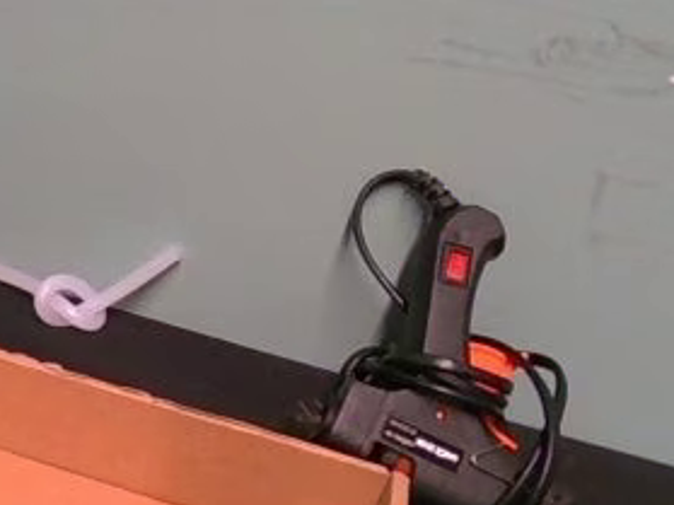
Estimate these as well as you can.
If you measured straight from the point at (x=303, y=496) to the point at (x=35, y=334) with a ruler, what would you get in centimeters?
14.4 cm

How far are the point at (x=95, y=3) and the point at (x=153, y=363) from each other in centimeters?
14.3 cm

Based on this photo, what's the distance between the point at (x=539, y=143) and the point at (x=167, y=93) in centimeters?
13.7 cm

